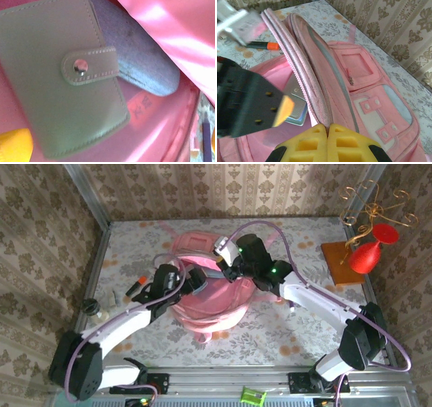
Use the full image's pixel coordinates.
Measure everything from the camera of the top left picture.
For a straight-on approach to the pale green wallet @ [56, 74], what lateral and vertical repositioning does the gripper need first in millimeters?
42mm to the left; 18mm up
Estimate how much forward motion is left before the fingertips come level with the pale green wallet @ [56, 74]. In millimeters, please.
35mm
